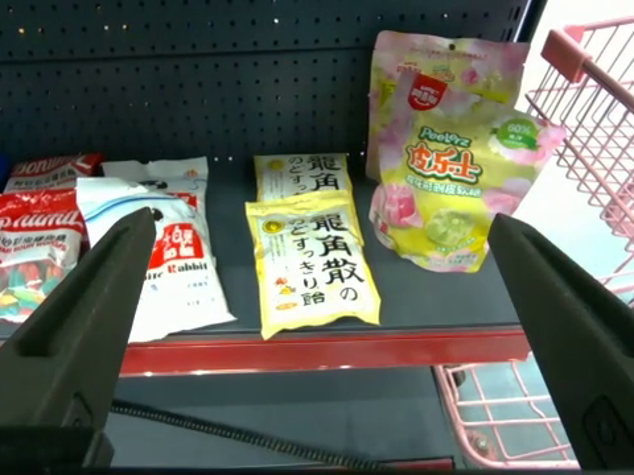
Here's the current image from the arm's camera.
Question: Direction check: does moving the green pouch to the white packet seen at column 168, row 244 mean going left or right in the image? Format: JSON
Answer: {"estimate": "left"}

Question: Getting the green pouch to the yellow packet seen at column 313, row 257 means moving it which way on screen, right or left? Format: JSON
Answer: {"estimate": "left"}

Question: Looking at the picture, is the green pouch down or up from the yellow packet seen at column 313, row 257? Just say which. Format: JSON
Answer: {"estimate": "up"}

